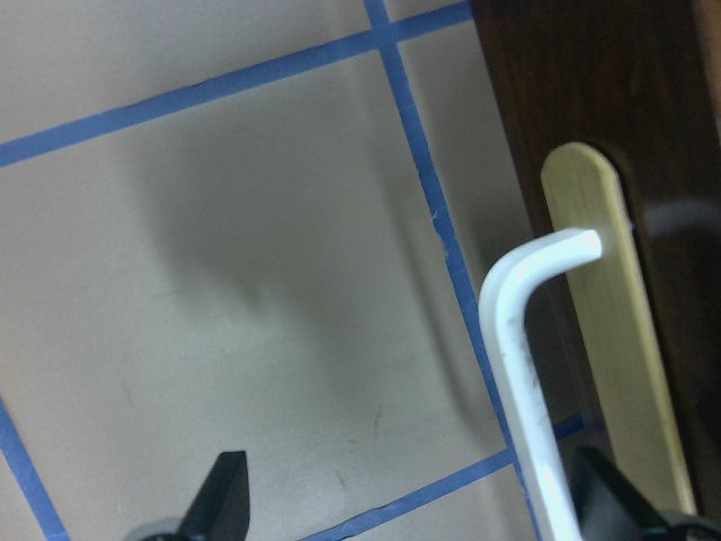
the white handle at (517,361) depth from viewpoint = 16 centimeters.
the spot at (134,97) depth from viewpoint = 25 centimeters.
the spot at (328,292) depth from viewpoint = 27 centimeters.
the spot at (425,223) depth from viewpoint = 28 centimeters.
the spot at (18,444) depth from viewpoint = 25 centimeters.
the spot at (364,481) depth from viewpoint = 29 centimeters.
